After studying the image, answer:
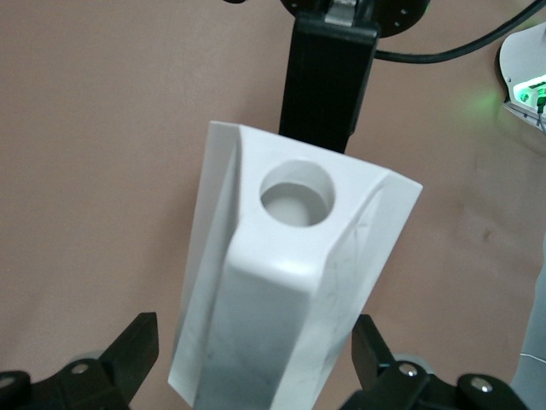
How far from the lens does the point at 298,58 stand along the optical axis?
0.584 feet

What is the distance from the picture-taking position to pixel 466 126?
65.6cm

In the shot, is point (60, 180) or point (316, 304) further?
point (60, 180)

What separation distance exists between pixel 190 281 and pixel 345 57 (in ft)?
0.45

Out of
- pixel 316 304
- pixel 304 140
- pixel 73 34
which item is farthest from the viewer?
pixel 73 34

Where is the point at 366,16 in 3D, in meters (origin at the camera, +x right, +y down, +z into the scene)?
(0.048, -0.101, 0.172)

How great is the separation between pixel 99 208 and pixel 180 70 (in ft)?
0.77

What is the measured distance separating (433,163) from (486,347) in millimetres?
370

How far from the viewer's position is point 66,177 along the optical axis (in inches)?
17.26

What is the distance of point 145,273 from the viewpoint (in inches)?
18.12

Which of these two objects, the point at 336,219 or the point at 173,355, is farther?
the point at 173,355

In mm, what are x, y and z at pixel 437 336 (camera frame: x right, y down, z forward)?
(296, 235, 602)

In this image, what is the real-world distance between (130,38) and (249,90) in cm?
18.6

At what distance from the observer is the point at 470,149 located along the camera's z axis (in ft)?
2.15

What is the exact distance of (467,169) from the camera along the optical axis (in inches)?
25.57

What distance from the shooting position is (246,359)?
11.1 centimetres

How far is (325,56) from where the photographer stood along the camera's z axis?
175mm

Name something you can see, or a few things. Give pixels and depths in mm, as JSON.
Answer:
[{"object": "cup", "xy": [281, 290], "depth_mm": 94}]
